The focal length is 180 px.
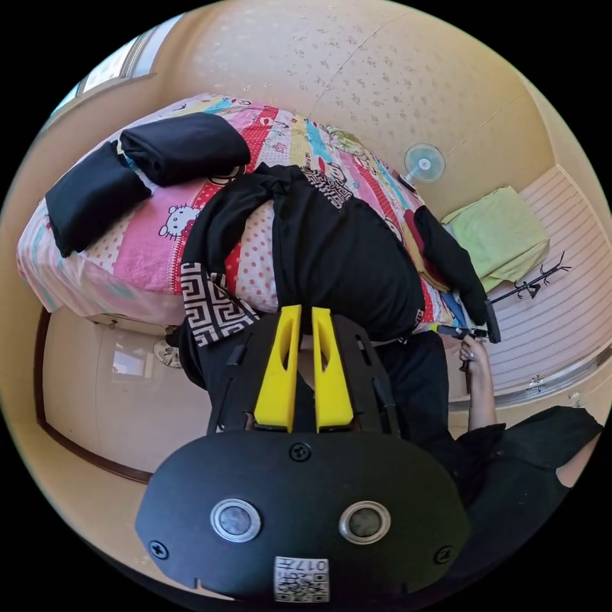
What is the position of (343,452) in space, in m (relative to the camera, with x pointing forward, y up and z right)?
(0.047, -0.045, 0.011)

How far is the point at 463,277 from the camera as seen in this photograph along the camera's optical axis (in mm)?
651

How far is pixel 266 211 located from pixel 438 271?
0.731 metres

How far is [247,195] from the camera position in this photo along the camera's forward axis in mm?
369

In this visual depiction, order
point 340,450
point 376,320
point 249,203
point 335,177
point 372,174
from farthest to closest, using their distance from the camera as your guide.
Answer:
point 372,174 → point 335,177 → point 376,320 → point 249,203 → point 340,450

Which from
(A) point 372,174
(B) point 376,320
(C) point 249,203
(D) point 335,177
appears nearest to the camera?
(C) point 249,203

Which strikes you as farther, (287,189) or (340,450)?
(287,189)

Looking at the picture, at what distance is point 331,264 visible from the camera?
0.428 meters

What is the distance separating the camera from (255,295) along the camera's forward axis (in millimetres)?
355

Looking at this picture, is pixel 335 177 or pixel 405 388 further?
pixel 335 177

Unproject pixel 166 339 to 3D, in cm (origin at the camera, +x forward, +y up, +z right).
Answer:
(55.4, -10.0, -53.6)

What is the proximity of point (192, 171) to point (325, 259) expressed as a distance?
421 millimetres

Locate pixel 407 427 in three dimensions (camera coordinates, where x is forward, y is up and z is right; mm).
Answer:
(413, -330, 285)

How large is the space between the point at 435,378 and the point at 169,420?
1190mm

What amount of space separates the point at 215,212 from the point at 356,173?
102.0cm

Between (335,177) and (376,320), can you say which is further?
(335,177)

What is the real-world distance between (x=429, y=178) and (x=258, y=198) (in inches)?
76.71

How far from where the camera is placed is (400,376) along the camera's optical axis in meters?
0.577

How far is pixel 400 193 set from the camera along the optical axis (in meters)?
1.178

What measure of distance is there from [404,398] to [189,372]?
636 millimetres

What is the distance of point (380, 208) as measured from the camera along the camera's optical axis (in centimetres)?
80.4

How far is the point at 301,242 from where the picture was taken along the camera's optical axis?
0.398 m

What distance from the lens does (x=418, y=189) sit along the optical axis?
1.756 meters
